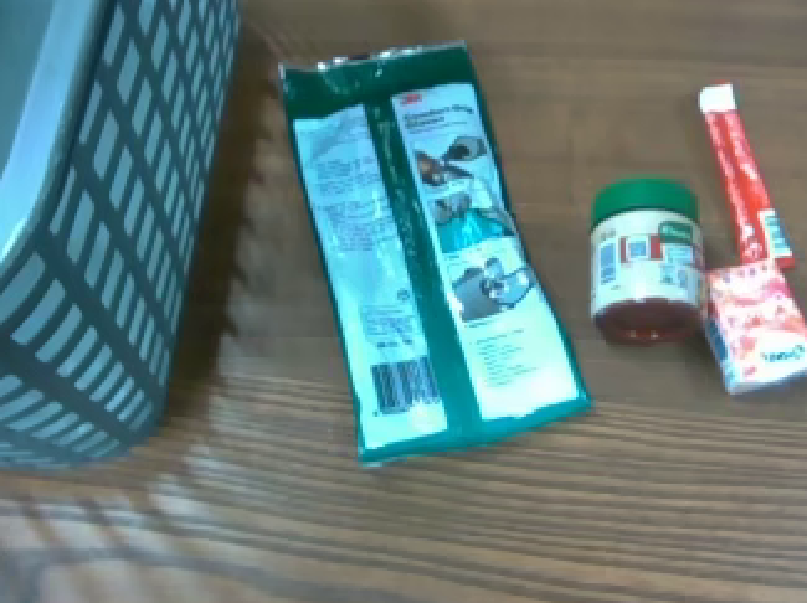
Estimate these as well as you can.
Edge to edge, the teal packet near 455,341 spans 12.3cm.
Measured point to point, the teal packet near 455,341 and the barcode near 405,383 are 4.0cm apart.
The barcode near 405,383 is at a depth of 47.3cm.
